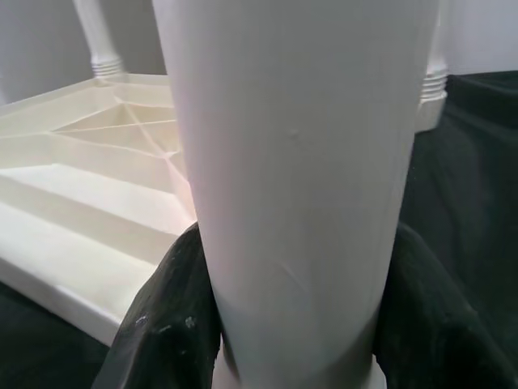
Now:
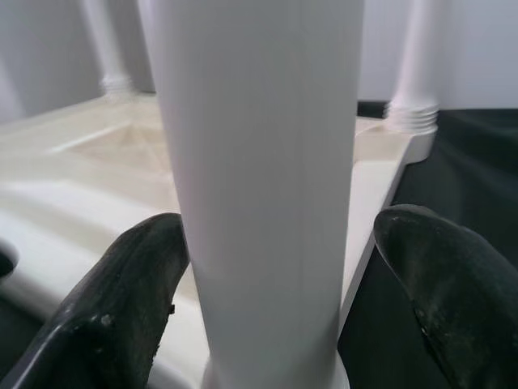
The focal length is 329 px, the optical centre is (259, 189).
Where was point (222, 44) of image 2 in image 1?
out of view
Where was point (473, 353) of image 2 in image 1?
on the gripper
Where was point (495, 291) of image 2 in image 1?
on the gripper
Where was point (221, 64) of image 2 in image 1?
out of view
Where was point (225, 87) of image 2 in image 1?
out of view
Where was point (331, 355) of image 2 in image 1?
on the gripper
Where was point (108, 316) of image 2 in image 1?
on the gripper
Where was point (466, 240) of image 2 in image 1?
on the gripper
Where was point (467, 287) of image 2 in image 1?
on the gripper
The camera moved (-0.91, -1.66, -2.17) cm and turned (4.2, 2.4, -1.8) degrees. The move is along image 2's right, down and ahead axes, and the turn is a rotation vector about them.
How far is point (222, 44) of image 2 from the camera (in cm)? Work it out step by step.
In image 1: out of view, so can't triangulate
Estimated depth ≈ 5.3 cm
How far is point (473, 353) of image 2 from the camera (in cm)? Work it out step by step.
In image 1: it moves with the camera, so can't triangulate
Estimated depth ≈ 5.9 cm
